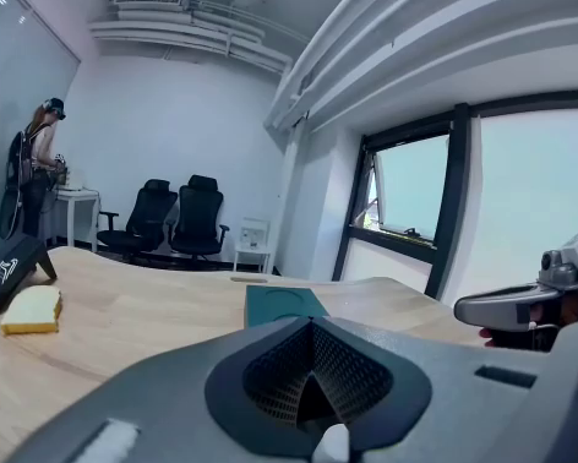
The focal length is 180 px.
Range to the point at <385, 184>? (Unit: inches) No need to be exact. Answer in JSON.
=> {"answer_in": 61}
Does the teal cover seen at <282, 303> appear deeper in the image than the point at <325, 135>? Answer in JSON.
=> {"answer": false}
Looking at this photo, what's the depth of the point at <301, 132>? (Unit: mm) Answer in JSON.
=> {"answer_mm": 2006}
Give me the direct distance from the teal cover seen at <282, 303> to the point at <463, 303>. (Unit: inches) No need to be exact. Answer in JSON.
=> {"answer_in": 12}
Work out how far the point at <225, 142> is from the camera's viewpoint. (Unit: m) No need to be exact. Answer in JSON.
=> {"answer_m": 2.22}
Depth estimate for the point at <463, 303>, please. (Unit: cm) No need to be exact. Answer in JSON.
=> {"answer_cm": 13}
